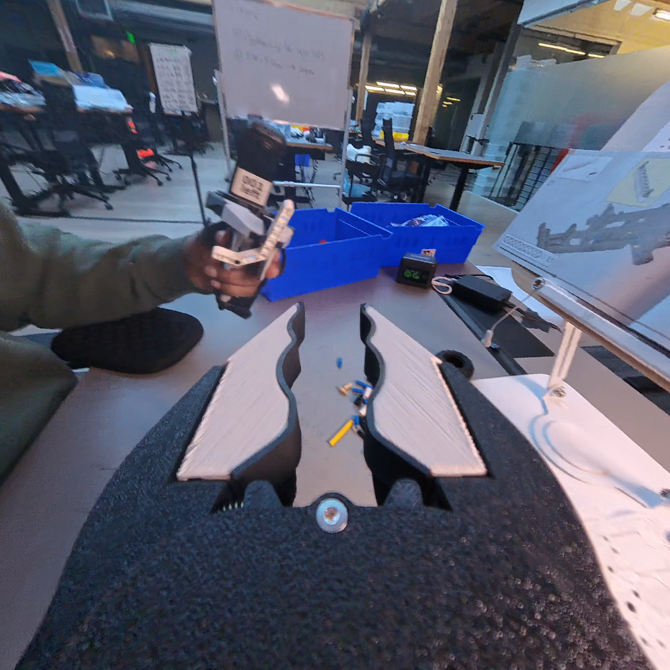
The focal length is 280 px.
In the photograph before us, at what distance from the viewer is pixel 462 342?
18.67 inches

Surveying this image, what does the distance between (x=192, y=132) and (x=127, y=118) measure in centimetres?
149.5

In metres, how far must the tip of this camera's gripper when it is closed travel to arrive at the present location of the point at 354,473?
0.202

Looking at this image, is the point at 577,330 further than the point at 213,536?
Yes

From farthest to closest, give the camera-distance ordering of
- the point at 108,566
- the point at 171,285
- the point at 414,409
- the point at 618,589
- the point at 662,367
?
1. the point at 171,285
2. the point at 618,589
3. the point at 662,367
4. the point at 414,409
5. the point at 108,566

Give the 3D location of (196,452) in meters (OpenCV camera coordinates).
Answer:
(-0.033, 0.028, 0.067)

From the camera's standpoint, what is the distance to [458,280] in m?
0.606

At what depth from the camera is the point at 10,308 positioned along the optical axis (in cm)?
32.3

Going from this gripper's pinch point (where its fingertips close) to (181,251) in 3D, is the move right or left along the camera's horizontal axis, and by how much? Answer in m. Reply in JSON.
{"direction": "left", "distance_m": 0.186}

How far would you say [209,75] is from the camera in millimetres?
4981

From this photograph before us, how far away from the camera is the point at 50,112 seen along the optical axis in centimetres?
236.1

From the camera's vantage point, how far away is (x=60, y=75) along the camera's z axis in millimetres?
3867

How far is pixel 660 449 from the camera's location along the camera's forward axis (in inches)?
13.12

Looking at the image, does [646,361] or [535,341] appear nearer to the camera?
[646,361]

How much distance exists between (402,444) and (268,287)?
0.464 metres

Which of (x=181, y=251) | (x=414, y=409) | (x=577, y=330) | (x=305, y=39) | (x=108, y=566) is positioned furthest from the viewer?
(x=305, y=39)

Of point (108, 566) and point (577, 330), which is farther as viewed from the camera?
point (577, 330)

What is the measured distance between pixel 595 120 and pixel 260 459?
17.931 feet

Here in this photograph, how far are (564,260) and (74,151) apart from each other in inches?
156.28

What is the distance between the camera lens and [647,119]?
26.4 centimetres

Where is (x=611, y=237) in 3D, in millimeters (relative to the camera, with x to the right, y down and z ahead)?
(243, -86, 247)

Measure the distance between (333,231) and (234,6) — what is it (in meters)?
2.092

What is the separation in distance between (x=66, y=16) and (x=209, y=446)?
7.754 m

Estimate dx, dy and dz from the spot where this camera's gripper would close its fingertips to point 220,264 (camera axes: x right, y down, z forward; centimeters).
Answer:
(-12.5, -6.2, 15.5)

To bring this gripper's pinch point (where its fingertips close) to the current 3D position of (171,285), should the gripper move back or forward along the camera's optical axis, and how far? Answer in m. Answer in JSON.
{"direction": "forward", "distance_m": 0.217}

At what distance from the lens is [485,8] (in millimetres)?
4863

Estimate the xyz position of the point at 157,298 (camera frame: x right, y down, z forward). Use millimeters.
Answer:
(-242, -50, 384)
